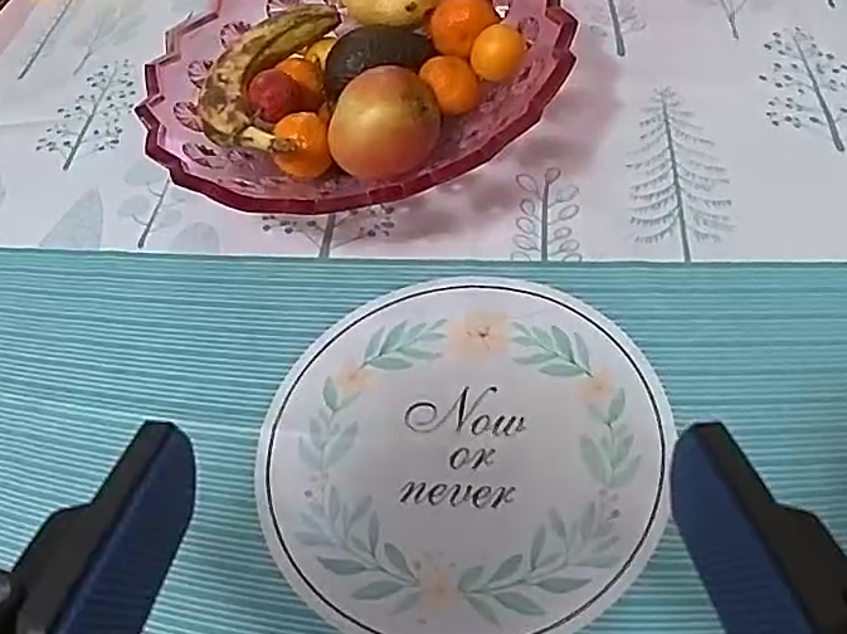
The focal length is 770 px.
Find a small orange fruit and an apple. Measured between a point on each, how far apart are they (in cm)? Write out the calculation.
Small orange fruit: at (453, 83), depth ~ 47.2 cm
Apple: at (383, 117), depth ~ 42.8 cm
Gap across the image ~ 4.9 cm
Depth gap = 47.2 - 42.8 = 4.4 cm
Total distance = sqrt(gap across the image**2 + depth gap**2) = sqrt(4.9**2 + 4.4**2) = 6.6 cm
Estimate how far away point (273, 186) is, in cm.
45.6
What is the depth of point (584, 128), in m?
0.489
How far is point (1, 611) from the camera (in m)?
0.068
